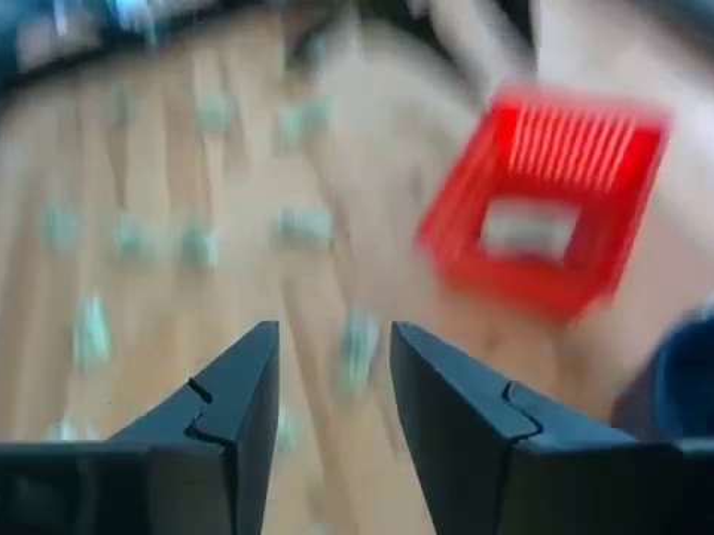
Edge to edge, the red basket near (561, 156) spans 113 mm.
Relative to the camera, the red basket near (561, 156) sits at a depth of 362 mm.
